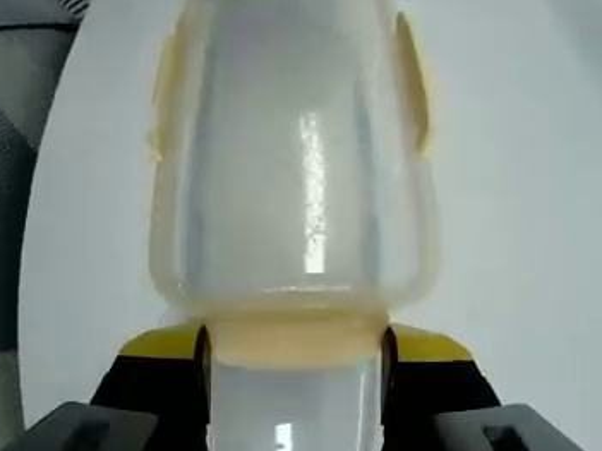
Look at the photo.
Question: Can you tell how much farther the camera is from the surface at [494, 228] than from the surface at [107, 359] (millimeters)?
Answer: roughly 33 mm

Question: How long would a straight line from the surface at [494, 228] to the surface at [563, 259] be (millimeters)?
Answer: roughly 71 mm

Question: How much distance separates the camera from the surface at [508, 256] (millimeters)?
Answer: roughly 220 mm

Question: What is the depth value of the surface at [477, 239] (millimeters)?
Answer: roughly 221 mm

